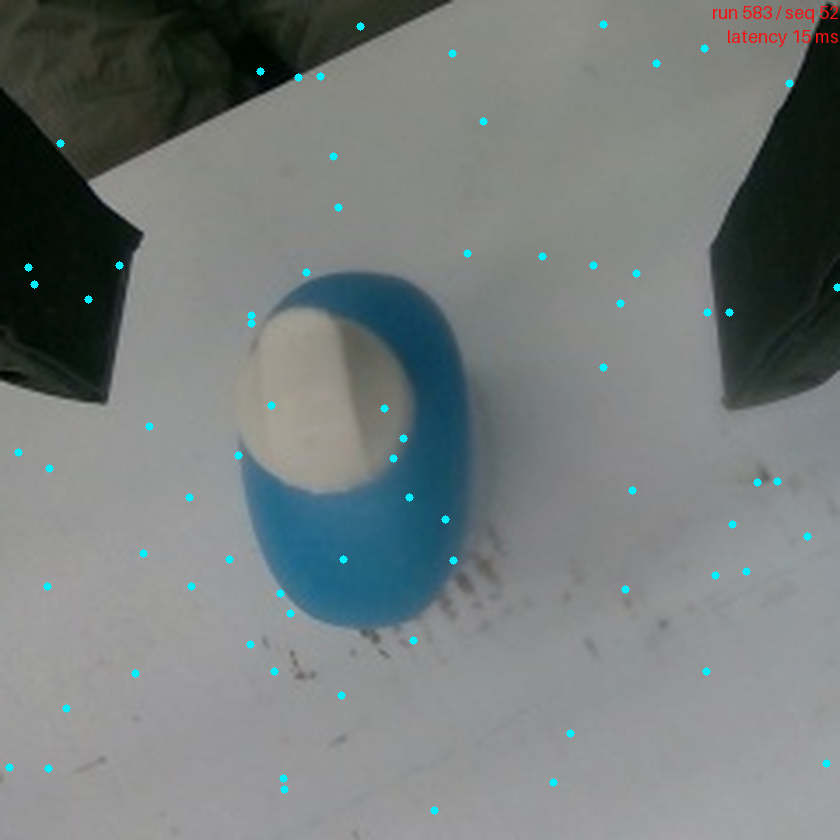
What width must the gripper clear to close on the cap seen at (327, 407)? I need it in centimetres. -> 3.1cm
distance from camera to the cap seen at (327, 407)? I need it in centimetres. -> 13.4cm
